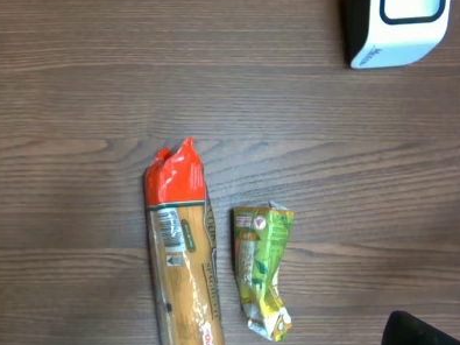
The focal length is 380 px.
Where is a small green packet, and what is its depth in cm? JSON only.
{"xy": [263, 224], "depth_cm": 37.7}
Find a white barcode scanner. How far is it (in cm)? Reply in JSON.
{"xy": [396, 22], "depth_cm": 39.6}
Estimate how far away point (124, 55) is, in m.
0.44
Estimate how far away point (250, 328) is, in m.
0.40
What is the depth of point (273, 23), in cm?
45.5
